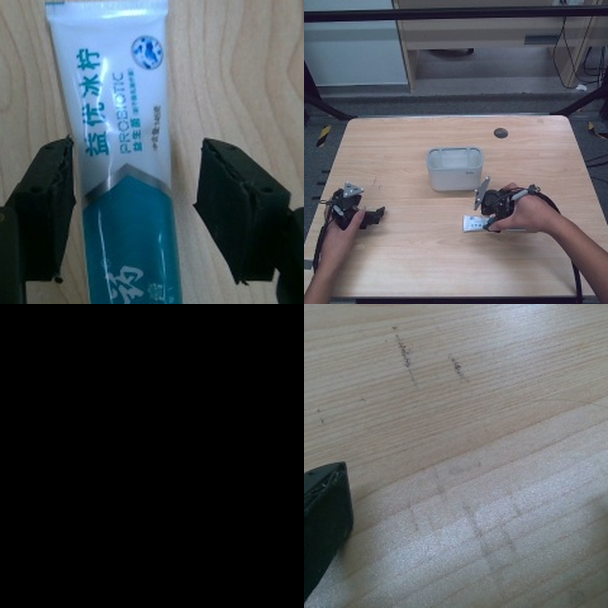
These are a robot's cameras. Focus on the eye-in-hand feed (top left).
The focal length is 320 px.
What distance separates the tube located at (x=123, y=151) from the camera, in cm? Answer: ~11 centimeters
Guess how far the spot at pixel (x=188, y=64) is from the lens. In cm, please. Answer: ~13 centimeters
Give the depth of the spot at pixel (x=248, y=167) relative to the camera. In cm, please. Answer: ~8 centimeters
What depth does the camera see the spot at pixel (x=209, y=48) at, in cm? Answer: ~13 centimeters
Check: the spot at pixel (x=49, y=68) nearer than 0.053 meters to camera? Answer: No
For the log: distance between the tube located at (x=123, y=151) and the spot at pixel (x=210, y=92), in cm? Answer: ~5 centimeters
